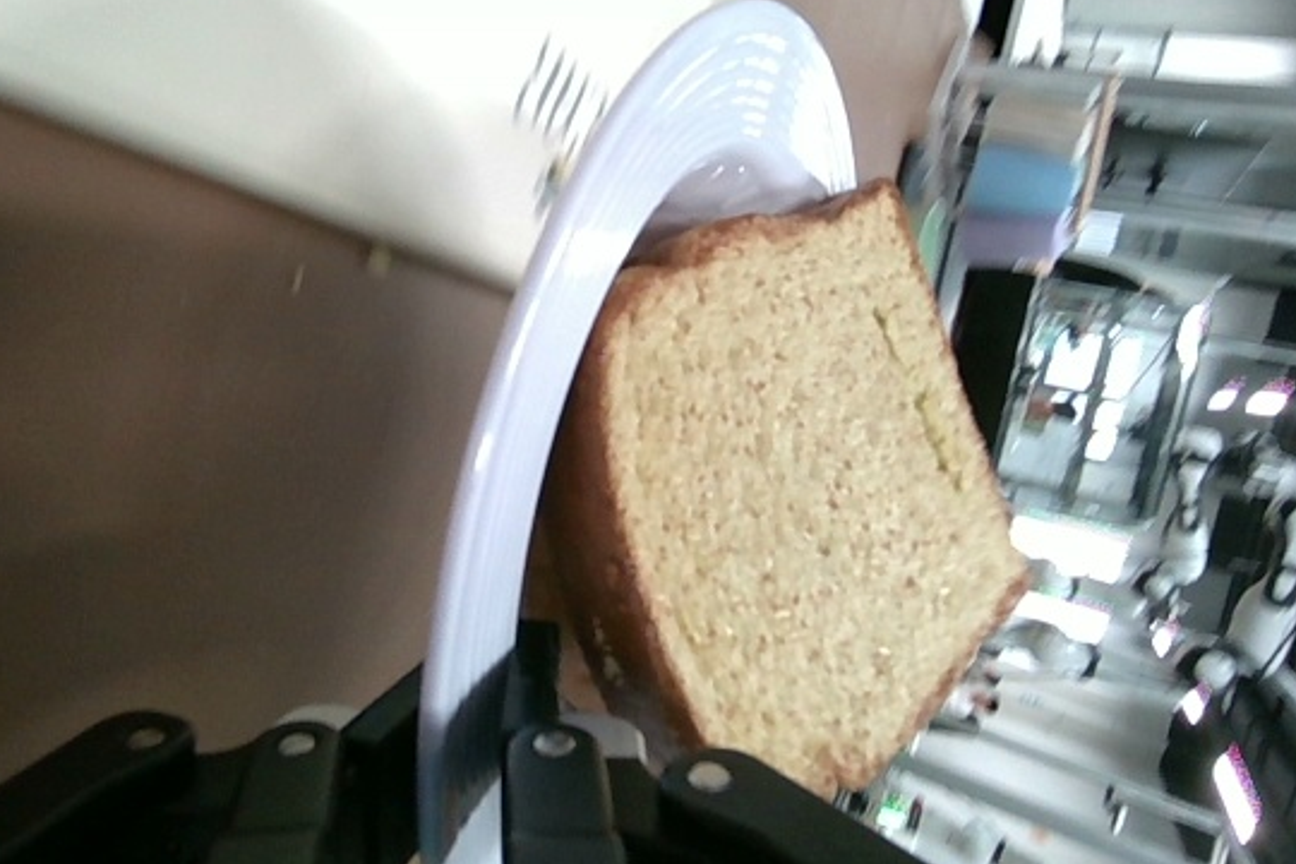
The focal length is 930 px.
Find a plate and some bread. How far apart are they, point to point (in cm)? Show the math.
Plate: pixel (728, 128), depth ≈ 17.9 cm
Bread: pixel (776, 514), depth ≈ 18.2 cm
Gap in the image plane ≈ 7.6 cm
Depth gap = 18.2 - 17.9 = 0.3 cm
Total distance = √(gap in the image plane² + depth gap²) = √(7.6² + 0.3²) = 7.6 cm
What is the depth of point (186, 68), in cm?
19.6
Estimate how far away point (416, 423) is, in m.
0.30
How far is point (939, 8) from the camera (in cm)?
97.2
